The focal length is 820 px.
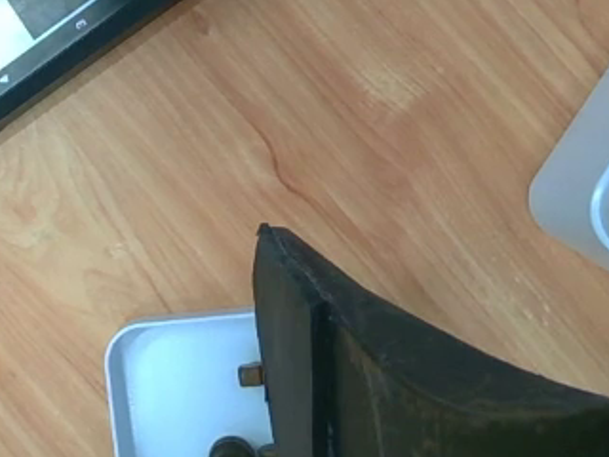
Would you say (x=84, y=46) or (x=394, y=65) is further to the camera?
(x=394, y=65)

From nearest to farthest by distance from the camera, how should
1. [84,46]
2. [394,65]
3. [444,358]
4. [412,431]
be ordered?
[412,431] < [444,358] < [84,46] < [394,65]

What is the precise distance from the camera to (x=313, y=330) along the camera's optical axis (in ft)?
0.326

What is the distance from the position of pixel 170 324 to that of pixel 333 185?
0.238ft

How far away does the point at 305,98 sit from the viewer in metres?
0.278

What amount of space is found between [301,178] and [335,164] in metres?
0.012

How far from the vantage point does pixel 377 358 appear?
86mm

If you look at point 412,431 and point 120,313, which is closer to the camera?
point 412,431

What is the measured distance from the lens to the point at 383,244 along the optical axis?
0.284 metres

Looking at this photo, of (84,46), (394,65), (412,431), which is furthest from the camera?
(394,65)

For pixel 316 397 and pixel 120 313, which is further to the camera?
pixel 120 313

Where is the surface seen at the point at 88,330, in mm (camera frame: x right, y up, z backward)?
(-75, -36, -282)

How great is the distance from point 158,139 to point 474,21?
111mm

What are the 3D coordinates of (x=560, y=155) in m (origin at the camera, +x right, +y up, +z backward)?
(0.078, 0.024, -0.275)

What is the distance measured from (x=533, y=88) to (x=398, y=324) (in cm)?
20.1

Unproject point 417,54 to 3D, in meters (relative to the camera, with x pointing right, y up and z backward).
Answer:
(0.036, 0.058, -0.279)

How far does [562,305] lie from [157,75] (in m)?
0.152

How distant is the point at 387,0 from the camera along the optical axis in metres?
0.277

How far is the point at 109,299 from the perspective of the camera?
281mm

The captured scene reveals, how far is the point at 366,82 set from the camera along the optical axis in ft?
0.915

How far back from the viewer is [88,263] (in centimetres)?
27.9

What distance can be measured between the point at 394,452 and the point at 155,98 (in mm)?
221

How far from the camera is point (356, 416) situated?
0.273 ft
